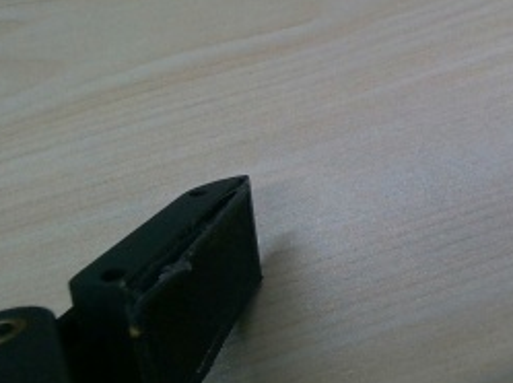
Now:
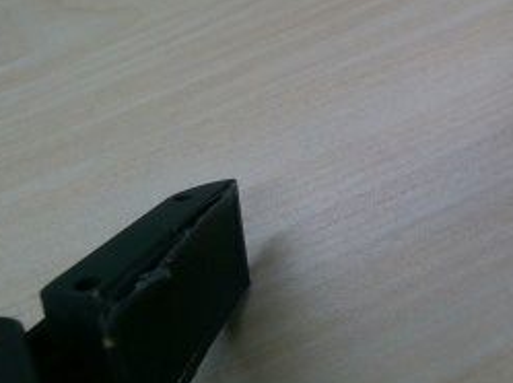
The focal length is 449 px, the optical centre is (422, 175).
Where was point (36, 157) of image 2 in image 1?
[344, 112]
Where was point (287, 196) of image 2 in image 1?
out of view
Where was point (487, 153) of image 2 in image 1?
out of view
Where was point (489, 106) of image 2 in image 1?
out of view
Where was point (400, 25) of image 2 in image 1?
out of view
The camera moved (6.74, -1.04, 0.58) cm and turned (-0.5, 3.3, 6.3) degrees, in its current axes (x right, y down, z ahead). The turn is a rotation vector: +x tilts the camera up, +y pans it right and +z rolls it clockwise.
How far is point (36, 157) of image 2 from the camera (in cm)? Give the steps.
Same point in image 1: (344, 112)
Lens distortion: too large to triangulate
Depth ≈ 11.1 cm
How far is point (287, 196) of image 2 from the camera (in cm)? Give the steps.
Same point in image 1: out of view, so can't triangulate
Depth ≈ 10.6 cm
